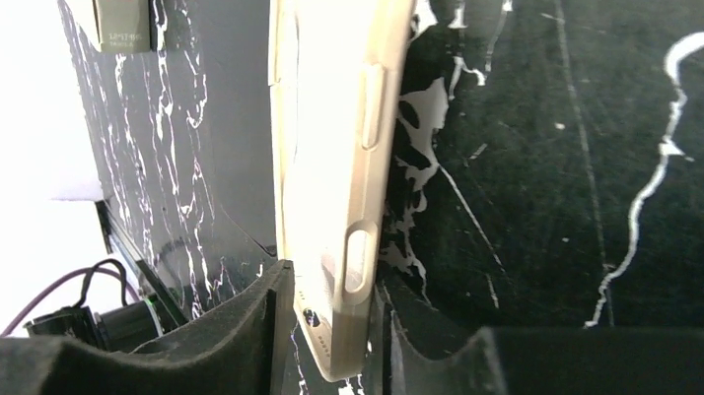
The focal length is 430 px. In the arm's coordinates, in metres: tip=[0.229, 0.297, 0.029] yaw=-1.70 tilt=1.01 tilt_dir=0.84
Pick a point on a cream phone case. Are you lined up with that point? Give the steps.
Cream phone case: at (337, 22)
Spot straight below the gripper: (329, 269)
Offset right in the picture ~ 0.013 m
Offset up in the picture ~ 0.078 m
Picture right, in the arm's axes = (cos(yaw), sin(yaw)) = (cos(-1.70), sin(-1.70)) = (-0.129, -0.992)
Picture up, in the arm's axes = (-sin(yaw), cos(yaw)) = (0.992, -0.129)
Move = offset right * picture right + offset up * picture up = 0.013 * (-0.129, -0.992) + 0.078 * (0.992, -0.129) = (0.076, -0.023) m
Target = tip + move = (0.229, 0.297) + (0.076, -0.023) = (0.305, 0.274) m
Distance to move = sqrt(0.076**2 + (-0.023)**2) = 0.079 m
Lined up (within 0.02 m)? 0.079 >= 0.02, so no
